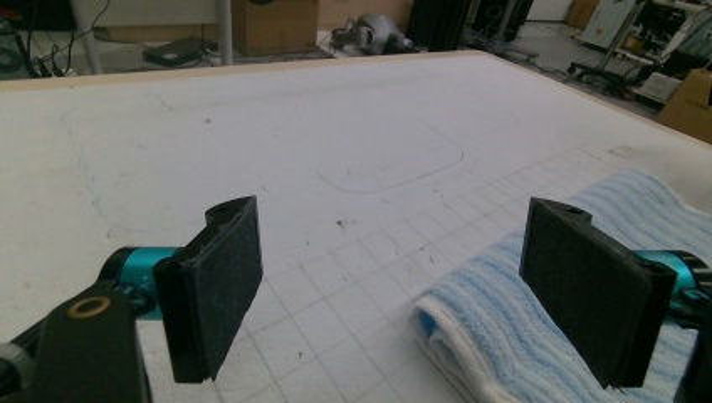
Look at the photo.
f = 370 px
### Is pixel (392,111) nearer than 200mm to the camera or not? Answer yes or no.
No

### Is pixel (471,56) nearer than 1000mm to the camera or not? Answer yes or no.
Yes

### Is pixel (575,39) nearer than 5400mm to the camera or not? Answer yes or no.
Yes

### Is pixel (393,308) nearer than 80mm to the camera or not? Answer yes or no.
No

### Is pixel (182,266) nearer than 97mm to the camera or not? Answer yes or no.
Yes

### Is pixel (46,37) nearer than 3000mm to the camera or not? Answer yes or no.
Yes

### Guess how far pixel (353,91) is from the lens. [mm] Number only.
403

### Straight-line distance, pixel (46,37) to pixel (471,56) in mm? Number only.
1854

